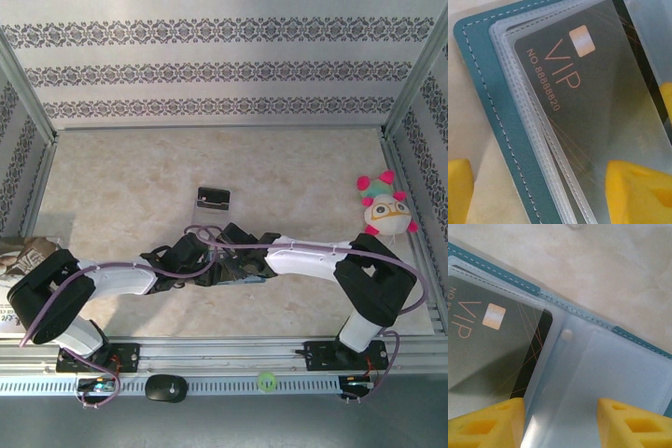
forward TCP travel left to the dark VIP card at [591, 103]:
0.018 m
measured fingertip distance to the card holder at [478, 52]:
0.049 m
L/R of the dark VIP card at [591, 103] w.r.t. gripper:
right
